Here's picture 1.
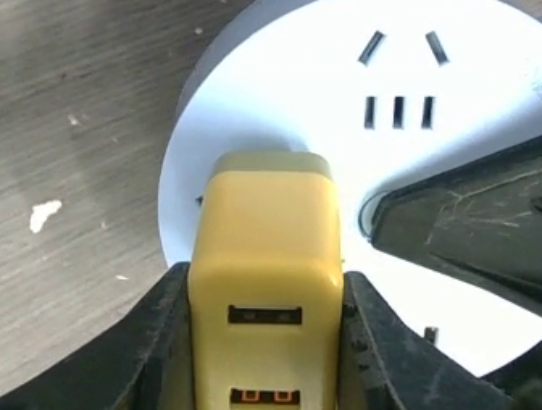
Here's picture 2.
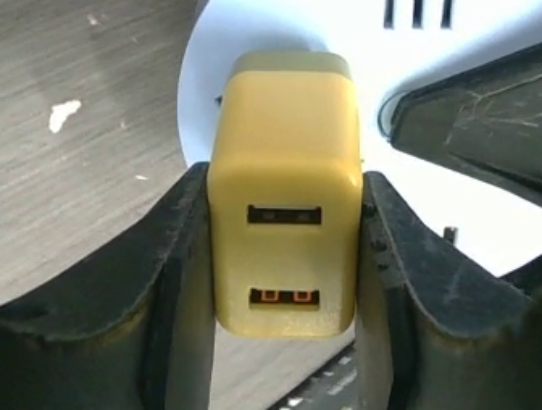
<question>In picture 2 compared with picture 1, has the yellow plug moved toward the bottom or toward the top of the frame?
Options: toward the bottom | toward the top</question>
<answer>toward the top</answer>
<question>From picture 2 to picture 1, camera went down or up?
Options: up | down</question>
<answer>up</answer>
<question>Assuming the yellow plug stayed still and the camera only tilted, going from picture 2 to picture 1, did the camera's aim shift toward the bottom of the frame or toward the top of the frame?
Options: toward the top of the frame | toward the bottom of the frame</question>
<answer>toward the top of the frame</answer>
